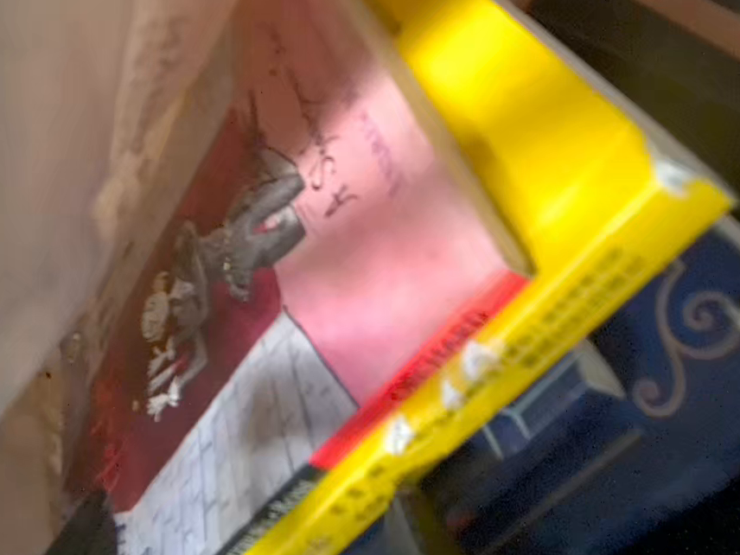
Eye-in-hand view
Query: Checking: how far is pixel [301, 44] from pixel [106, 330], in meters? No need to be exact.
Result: 0.11 m
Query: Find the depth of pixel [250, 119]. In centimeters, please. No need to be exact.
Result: 14 cm
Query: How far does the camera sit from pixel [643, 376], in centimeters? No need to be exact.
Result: 9 cm
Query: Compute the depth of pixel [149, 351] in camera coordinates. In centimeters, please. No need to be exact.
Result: 16 cm
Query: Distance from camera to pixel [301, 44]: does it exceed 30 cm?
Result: No
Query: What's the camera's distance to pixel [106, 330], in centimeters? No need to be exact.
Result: 18 cm
